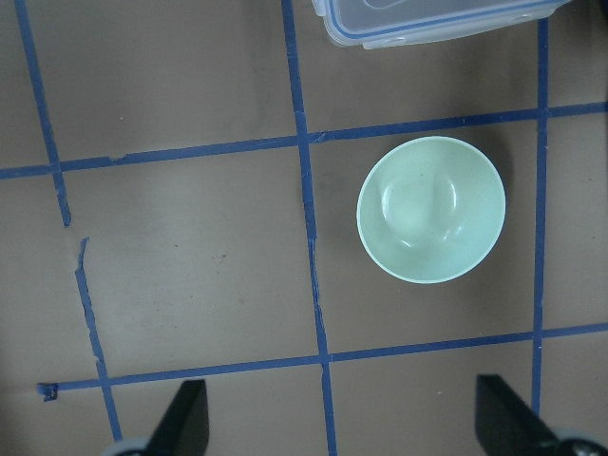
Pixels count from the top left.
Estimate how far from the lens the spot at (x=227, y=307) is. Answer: 0.473m
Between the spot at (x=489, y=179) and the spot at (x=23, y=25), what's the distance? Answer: 0.454m
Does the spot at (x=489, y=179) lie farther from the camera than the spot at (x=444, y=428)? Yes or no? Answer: no
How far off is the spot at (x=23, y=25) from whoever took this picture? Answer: 0.406m
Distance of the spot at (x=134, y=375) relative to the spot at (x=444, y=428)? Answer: 0.358m
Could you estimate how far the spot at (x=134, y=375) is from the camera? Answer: 0.488m
